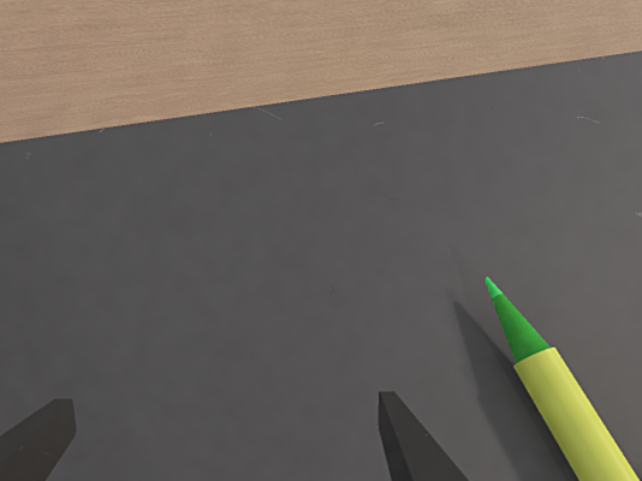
(1) What's the distance to the marker at pixel (x=577, y=428) from the camera position (centimeters)? Digits only.
Solution: 18.2
(2) Now determine: point (x=285, y=7) or point (x=262, y=225), which is farther from the camera?
Solution: point (x=285, y=7)
(3) Need depth of point (x=17, y=71) from the camera. [centimeters] Digits only.
Solution: 150.0
(4) What's the depth to point (x=257, y=254) (centimeters)? Digits only.
Solution: 22.2
(5) Give the depth of point (x=48, y=106) relative to the camera. [centimeters] Digits only.
Solution: 144.2
(6) Depth ordering question: point (x=528, y=401) in front of point (x=426, y=203) relative to the camera? (yes/no)
Solution: yes
(7) how far apart the marker at pixel (x=577, y=428) and point (x=17, y=71)
[centimeters] Digits only.
Solution: 181.3
